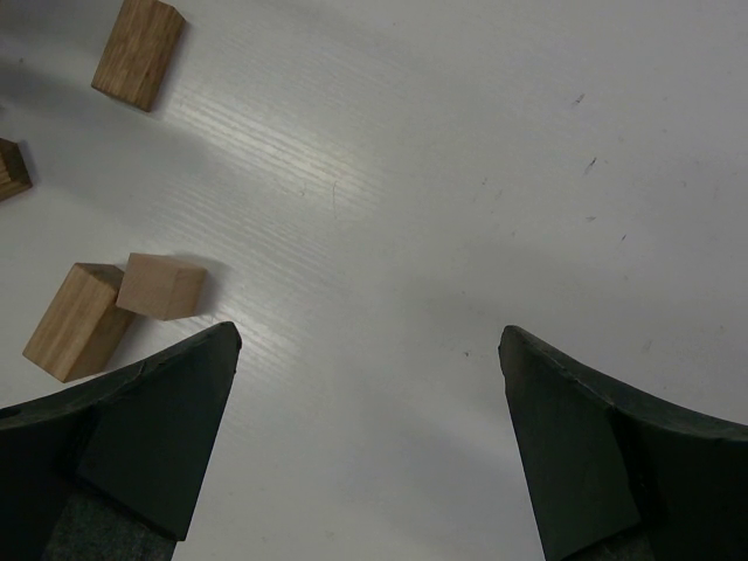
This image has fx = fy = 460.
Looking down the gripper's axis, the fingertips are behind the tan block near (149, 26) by 188 millimetres.
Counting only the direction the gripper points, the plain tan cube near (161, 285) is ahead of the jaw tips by 68 millimetres.
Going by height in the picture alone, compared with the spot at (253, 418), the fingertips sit higher.
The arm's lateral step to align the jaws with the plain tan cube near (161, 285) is 111 millimetres to the left.
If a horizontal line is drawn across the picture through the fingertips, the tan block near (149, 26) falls above it.
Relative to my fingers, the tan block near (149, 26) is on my left.
